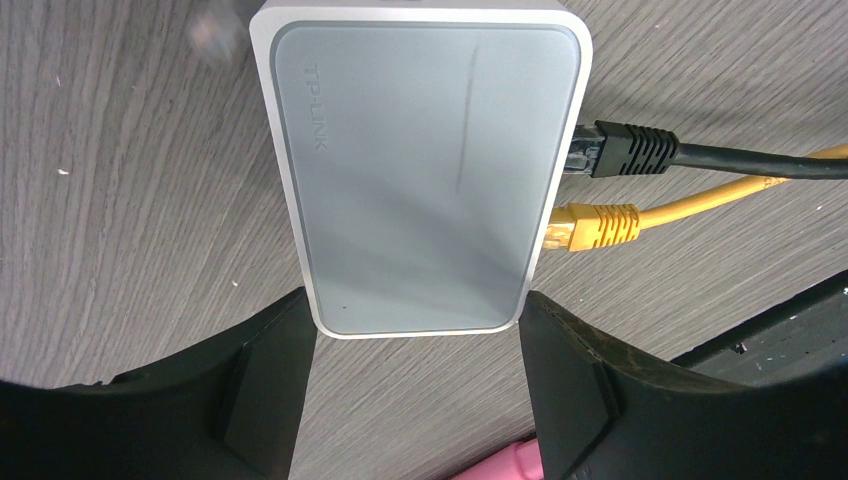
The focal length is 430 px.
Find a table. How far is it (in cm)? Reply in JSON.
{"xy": [120, 200], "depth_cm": 15.9}
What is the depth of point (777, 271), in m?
0.19
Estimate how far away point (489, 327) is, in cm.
14.6
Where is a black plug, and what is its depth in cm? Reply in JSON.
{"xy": [624, 150], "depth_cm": 11.1}
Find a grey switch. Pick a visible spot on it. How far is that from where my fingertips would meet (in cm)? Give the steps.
Where the fingertips would meet: pixel (414, 294), depth ≈ 14.9 cm
Grey switch: pixel (410, 170), depth ≈ 10.1 cm
Forward = object depth − fingertip depth = 10.1 − 14.9 = -4.8 cm
Right of the fingertips ≈ 0.0 cm
Down from the fingertips ≈ -3.5 cm
Straight-line distance = √(forward² + right² + down²) = √((-4.8)² + 0.0² + (-3.5)²) = 5.9 cm
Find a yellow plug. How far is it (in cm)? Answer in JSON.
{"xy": [594, 225], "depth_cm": 12.7}
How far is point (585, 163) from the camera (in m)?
0.12
